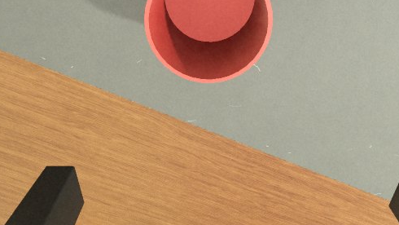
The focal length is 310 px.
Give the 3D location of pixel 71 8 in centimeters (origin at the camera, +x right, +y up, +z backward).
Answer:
(-12.4, 10.0, -30.0)

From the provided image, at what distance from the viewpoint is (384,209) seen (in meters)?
1.634

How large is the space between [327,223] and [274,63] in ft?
5.435

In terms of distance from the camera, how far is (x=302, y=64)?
0.322 m

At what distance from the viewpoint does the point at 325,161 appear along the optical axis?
0.390m

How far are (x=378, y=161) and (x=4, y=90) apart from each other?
1.427 metres

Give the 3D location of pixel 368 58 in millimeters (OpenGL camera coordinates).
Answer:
(172, 54, -316)

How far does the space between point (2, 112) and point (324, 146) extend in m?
1.454

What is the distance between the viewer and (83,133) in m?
1.445

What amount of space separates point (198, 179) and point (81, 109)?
2.130 feet

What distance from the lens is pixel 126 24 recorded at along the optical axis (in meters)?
0.307

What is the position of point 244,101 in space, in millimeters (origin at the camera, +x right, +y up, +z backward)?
(50, 12, -348)

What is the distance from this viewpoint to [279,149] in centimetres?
38.3

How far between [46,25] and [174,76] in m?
0.137

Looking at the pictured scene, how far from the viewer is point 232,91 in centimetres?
34.2

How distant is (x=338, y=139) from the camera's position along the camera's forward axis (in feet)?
1.216

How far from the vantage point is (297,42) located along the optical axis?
30.9cm
